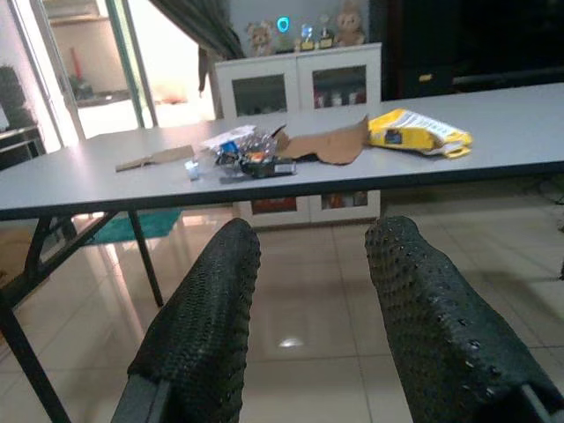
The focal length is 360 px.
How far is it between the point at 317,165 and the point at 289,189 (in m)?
0.085

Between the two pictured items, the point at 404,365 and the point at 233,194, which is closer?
the point at 404,365

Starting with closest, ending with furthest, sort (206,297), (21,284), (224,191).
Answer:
(206,297) → (224,191) → (21,284)

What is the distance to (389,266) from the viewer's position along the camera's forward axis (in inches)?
3.27

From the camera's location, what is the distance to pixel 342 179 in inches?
20.40

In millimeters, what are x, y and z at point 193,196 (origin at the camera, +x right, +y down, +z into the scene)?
(-132, -24, 532)

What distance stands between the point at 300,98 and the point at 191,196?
112.9 cm

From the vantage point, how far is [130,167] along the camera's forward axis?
70.0 cm

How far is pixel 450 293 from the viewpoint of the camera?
2.46 inches

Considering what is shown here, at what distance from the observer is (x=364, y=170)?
21.12 inches

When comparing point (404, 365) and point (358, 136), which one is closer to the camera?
point (404, 365)

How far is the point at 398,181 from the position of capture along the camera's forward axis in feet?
1.674

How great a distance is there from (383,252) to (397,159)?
507mm

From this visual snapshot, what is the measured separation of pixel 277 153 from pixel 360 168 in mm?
175

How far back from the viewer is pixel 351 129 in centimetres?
66.9

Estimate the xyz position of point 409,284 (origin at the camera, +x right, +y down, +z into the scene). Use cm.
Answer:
(2.5, 1.4, 7.1)

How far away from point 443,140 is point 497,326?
1.747 ft

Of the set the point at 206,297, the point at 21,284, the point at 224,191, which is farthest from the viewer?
the point at 21,284

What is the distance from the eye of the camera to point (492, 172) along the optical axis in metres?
0.495

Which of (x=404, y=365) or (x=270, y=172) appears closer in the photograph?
(x=404, y=365)

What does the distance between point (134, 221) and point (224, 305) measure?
1277 millimetres

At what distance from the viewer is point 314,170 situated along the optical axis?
0.565 m

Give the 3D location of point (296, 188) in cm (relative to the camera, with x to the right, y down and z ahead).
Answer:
(2.1, -3.5, 52.7)
